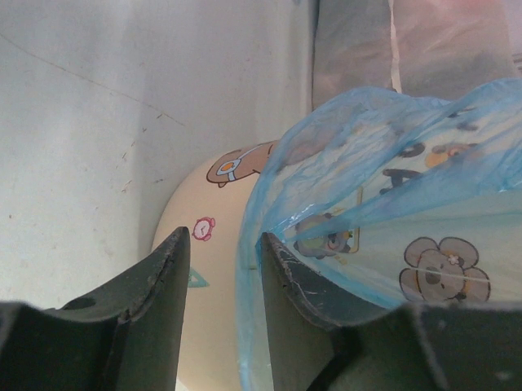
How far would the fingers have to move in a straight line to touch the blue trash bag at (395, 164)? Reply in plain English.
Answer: The separation between the fingertips and the blue trash bag at (395, 164) measures 8.5 centimeters.
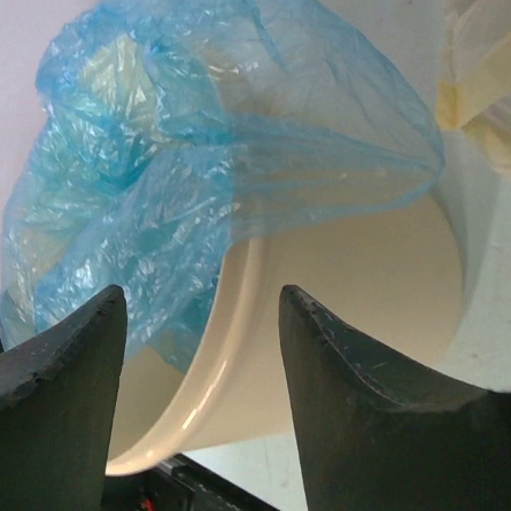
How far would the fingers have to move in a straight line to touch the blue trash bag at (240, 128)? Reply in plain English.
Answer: The separation between the fingertips and the blue trash bag at (240, 128) measures 6.9 centimeters.
